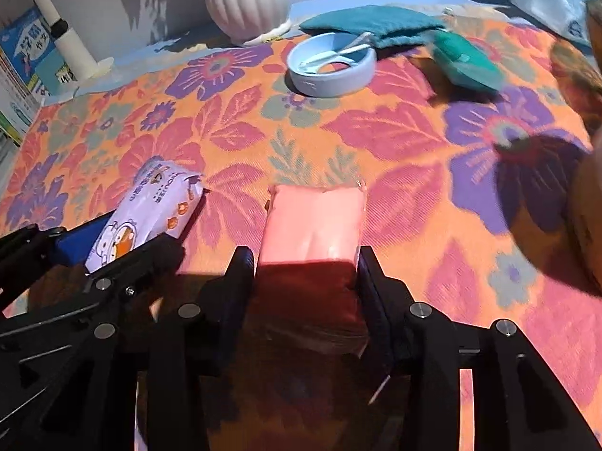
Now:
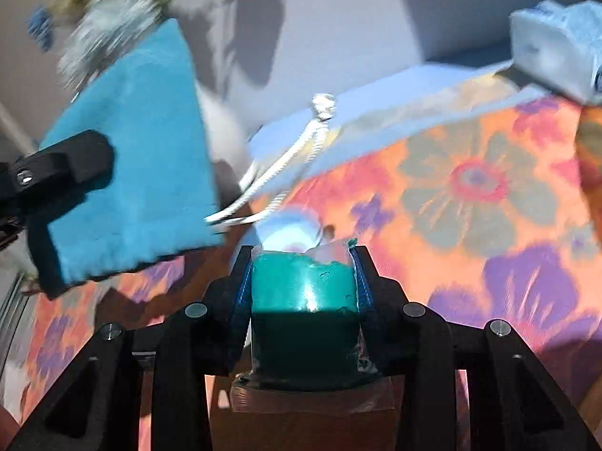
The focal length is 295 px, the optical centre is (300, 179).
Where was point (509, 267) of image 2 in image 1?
[504, 91]
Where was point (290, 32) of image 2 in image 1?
out of view
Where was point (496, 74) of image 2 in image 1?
[494, 8]
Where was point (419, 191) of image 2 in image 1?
hidden
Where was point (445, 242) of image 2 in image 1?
hidden
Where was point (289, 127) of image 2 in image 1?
[319, 5]
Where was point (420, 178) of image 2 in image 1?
hidden
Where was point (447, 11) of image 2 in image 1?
out of view
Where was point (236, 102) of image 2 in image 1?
out of view
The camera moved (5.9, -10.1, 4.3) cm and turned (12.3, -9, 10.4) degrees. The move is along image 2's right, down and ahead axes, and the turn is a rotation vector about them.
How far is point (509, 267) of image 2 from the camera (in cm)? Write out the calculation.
Match in image 1: (504, 91)
Lens distortion: too large to triangulate
Depth ≈ 11.5 cm
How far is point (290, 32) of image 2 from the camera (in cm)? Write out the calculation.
Match in image 1: out of view, so can't triangulate
Depth ≈ 29.6 cm
